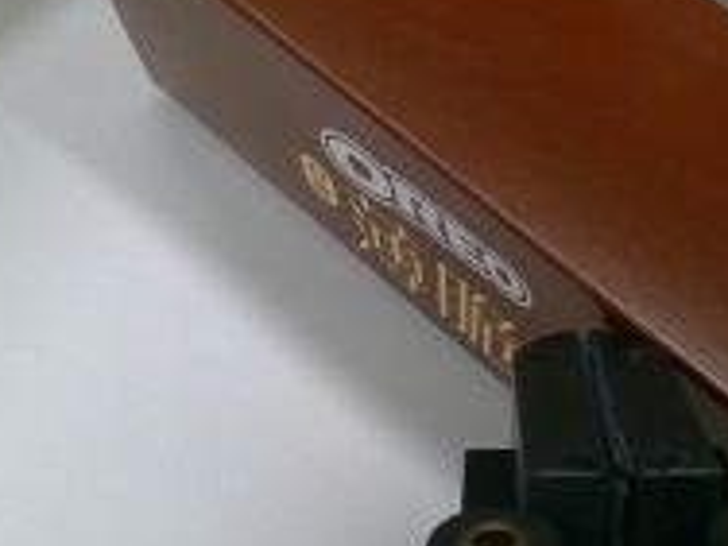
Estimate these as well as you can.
The range from the camera to the surface at (79, 327) is 17.2 cm.
The surface at (540, 207) is at a depth of 11.2 cm.
The surface at (40, 17) appears at a camera distance of 20.2 cm.
Of the surface at (284, 315) and the surface at (106, 75), the shallower in depth is the surface at (284, 315).
